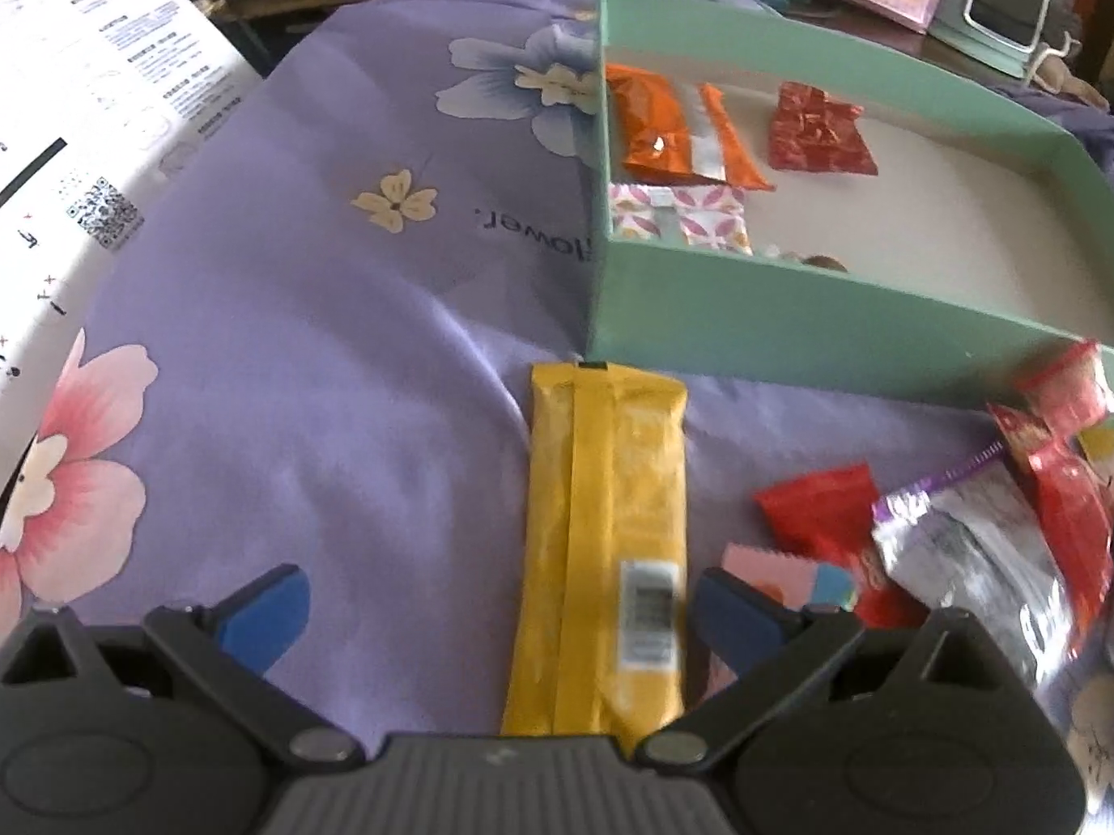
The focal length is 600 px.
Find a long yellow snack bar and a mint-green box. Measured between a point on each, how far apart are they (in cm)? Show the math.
Long yellow snack bar: at (601, 620), depth ≈ 15.0 cm
Mint-green box: at (988, 210), depth ≈ 26.5 cm
Difference across the image ≈ 33.7 cm
Depth difference = 26.5 − 15.0 = 11.5 cm
Straight-line distance = √(difference across the image² + depth difference²) = √(33.7² + 11.5²) = 35.6 cm
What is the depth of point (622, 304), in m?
0.182
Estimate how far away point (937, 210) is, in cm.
25.9
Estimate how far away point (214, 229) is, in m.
0.253
